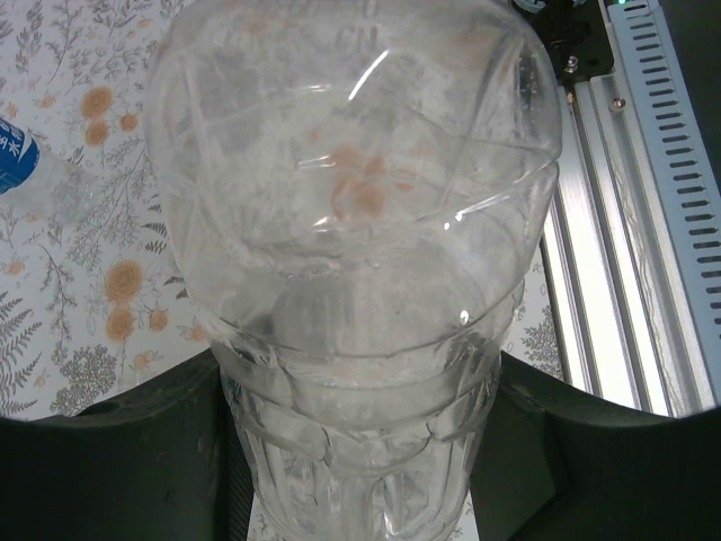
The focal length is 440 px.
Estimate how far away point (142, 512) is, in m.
0.069
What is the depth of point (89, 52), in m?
0.504
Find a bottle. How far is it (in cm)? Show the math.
Position in the image: (43, 185)
Edge pixels: (21, 207), (51, 153)
Size in pixels = √((51 − 21)² + (207 − 153)²) = 62 px
True size ≈ 5.7 cm
Distance = focal length × true size / size in pixels = 440 × 5.7 / 62 = 40.5 cm
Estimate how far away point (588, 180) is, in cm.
35.1
